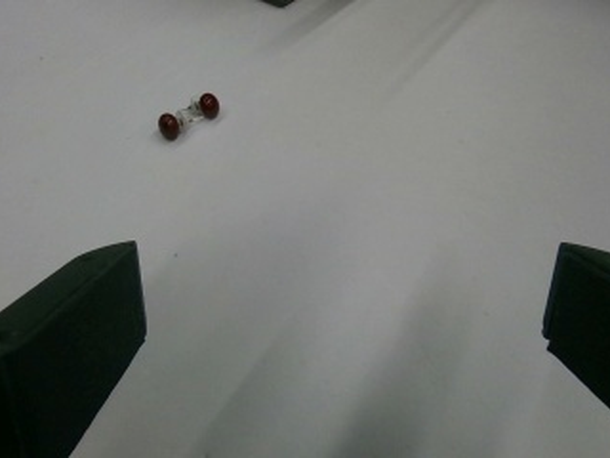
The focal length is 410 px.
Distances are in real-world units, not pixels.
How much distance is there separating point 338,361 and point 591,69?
0.762ft

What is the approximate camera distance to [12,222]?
0.161m

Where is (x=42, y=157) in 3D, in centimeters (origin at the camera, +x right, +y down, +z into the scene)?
(-11.6, -3.2, 18.1)

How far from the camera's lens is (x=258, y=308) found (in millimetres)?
143

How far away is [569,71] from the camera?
23.6 centimetres

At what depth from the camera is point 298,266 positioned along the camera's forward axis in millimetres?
153

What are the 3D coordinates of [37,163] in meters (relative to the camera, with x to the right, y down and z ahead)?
(-0.117, -0.029, 0.179)

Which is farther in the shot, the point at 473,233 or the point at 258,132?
the point at 258,132

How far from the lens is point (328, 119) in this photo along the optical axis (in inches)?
7.95

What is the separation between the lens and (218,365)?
0.130 m

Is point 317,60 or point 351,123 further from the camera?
point 317,60

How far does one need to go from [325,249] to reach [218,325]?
0.048 metres

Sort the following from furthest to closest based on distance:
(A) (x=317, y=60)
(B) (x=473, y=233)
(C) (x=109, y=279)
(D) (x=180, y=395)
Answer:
(A) (x=317, y=60)
(B) (x=473, y=233)
(D) (x=180, y=395)
(C) (x=109, y=279)

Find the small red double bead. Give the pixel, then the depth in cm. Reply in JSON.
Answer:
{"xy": [187, 115], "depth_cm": 19.8}

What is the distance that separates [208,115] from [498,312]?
0.495ft

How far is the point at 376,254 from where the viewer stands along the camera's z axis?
0.514 feet

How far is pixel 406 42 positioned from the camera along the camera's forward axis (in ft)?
0.808

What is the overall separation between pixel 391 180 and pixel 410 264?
0.139 ft
